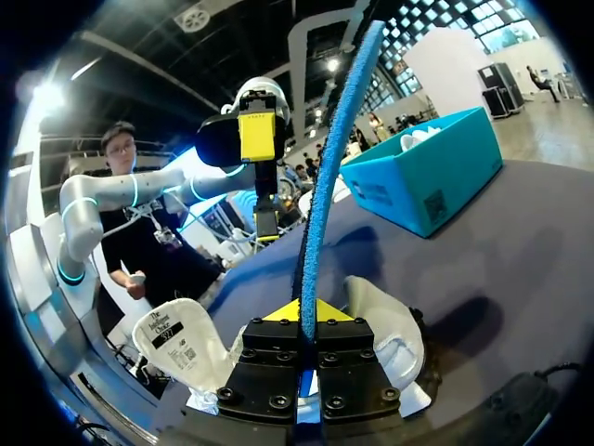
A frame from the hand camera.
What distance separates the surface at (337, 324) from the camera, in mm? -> Around 83 millimetres.
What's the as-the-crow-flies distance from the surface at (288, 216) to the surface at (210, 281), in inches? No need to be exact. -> It's about 77 inches.
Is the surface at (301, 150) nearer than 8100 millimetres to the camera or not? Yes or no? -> Yes.
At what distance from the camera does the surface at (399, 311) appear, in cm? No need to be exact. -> Roughly 10 centimetres from the viewpoint.
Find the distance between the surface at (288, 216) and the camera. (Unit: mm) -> I'd say 2750 millimetres.
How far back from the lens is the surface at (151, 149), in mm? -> About 4103 millimetres.
